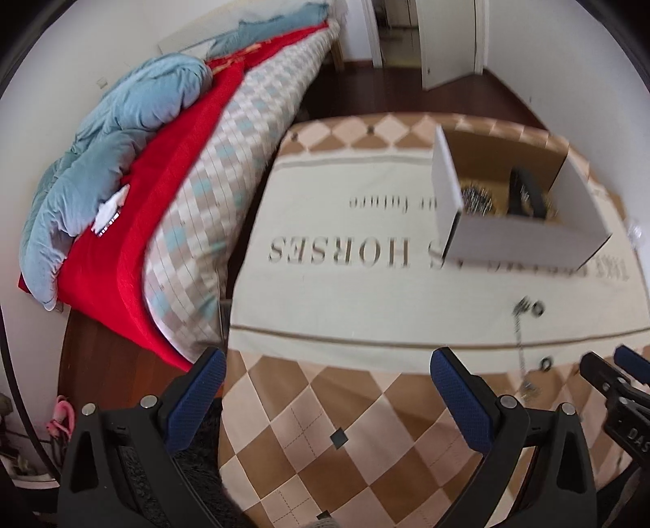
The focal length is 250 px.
deeper object, the spot at (158,143) vs the spot at (328,90) ... The spot at (328,90).
the spot at (213,146) vs the spot at (473,199) nearer camera ... The spot at (473,199).
the spot at (159,286) z-depth ... 262 mm.
the spot at (409,299) observed depth ... 207 mm.
the spot at (239,154) distance from viewpoint ... 369 mm.
estimated 3D distance, the spot at (328,90) to the spot at (239,154) ... 1446 mm.
